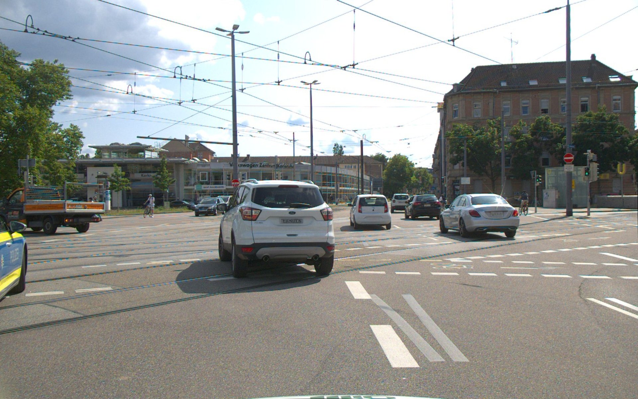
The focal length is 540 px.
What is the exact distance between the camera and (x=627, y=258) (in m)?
12.7

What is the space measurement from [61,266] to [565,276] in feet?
33.4

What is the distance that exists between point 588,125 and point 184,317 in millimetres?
68239

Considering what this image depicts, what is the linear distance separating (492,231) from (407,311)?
1107cm

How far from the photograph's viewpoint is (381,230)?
22.2 metres

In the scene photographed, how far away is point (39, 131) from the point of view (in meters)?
56.7

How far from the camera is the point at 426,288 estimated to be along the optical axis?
8.55 m

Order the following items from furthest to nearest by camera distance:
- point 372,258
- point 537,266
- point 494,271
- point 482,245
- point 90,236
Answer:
point 90,236 → point 482,245 → point 372,258 → point 537,266 → point 494,271

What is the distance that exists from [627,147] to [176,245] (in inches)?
2488

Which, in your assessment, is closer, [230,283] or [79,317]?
[79,317]

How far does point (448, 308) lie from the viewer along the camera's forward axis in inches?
285

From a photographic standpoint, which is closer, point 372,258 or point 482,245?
point 372,258

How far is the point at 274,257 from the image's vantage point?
865 cm

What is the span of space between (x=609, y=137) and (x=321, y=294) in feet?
217

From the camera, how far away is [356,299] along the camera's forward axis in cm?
761

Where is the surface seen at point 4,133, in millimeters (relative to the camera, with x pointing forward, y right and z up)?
(57399, -34228, 6407)

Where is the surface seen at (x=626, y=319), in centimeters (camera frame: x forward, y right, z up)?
(660, 371, -144)

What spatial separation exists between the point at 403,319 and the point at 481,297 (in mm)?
1920

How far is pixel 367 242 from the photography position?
1638cm

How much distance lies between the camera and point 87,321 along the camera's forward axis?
6.28 m

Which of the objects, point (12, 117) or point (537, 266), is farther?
point (12, 117)

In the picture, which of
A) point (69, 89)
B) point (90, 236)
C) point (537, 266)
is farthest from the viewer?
point (69, 89)

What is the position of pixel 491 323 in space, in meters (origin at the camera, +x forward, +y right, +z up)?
(6.32, 1.97, -1.43)
